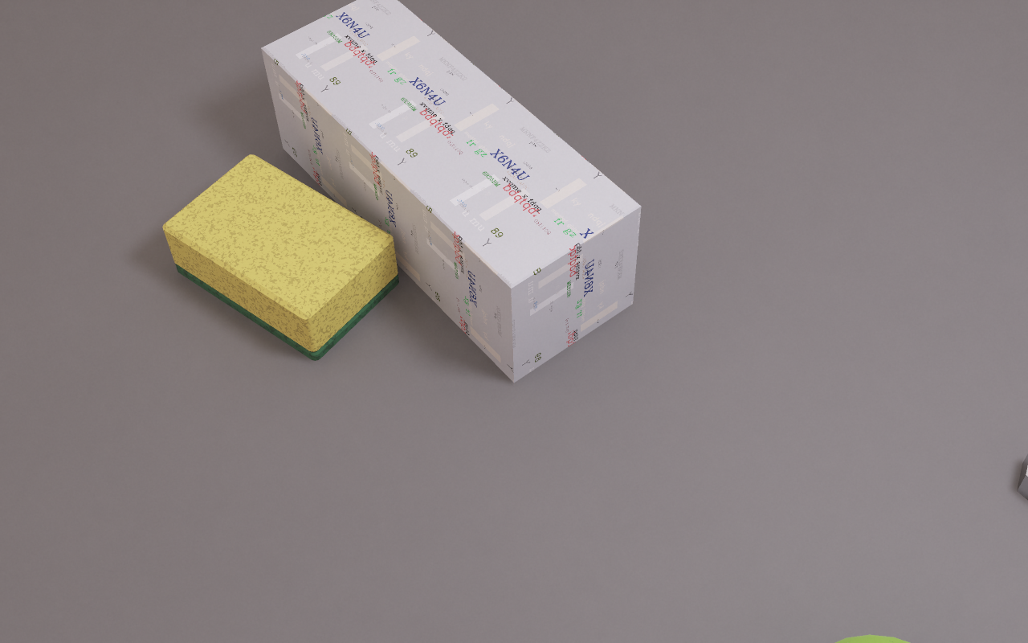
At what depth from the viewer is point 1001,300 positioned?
62.5 cm

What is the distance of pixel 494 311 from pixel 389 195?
7.8 centimetres

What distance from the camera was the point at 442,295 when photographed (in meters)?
0.62

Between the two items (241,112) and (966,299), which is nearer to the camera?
(966,299)

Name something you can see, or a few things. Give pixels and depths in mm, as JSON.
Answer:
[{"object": "box", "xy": [456, 181], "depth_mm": 583}]

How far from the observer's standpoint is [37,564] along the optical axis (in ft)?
1.80

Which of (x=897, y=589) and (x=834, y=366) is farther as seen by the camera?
(x=834, y=366)

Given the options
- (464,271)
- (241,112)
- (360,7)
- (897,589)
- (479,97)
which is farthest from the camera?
(241,112)

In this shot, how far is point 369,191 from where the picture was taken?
24.54 inches

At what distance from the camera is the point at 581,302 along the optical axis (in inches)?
23.33

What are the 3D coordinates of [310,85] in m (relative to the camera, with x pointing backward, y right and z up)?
(-0.623, -0.097, 0.112)

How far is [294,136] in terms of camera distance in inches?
26.38

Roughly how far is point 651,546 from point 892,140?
0.28 m

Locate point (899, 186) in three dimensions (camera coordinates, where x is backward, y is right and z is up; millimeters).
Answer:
(-671, 198, 69)

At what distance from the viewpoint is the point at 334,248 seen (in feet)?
1.99

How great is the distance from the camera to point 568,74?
0.73 m

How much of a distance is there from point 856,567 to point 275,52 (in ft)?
1.18

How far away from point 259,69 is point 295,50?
0.10 m
